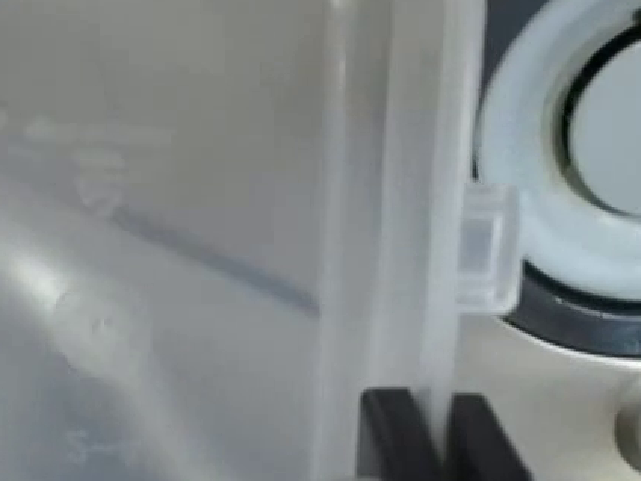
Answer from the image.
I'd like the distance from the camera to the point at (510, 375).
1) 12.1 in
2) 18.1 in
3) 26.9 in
2) 18.1 in
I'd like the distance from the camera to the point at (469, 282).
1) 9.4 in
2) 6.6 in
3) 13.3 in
2) 6.6 in
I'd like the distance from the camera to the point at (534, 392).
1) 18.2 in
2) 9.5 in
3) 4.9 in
1) 18.2 in
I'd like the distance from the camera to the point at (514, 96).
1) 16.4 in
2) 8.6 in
1) 16.4 in
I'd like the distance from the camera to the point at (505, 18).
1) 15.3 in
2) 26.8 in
1) 15.3 in
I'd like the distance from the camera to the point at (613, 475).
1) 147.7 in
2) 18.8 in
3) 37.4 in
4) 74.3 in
2) 18.8 in
